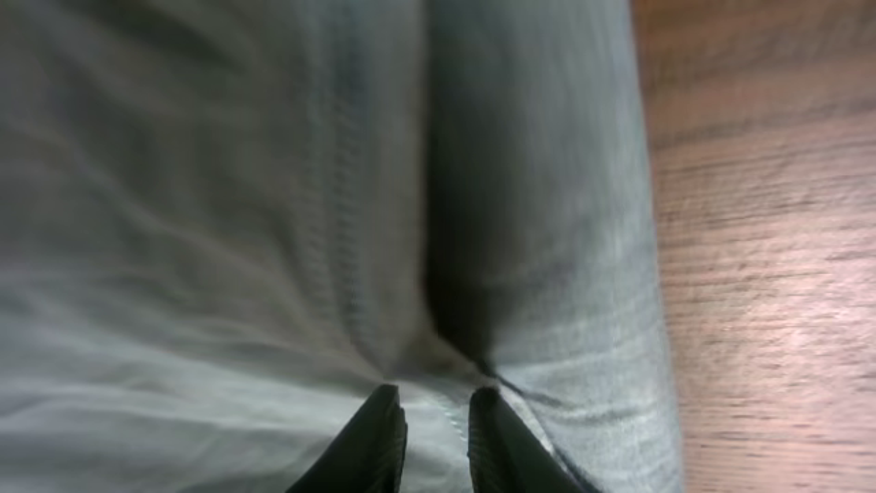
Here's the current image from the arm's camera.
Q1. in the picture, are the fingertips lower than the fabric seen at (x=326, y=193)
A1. Yes.

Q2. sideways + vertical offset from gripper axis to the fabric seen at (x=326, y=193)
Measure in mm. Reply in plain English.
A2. Needs 23 millimetres to the left and 41 millimetres up to point at the fabric.

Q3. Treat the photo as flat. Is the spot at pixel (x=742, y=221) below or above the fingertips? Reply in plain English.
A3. The spot at pixel (x=742, y=221) appears above the fingertips in the photo.

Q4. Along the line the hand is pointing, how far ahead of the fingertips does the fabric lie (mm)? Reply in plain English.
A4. About 20 millimetres.

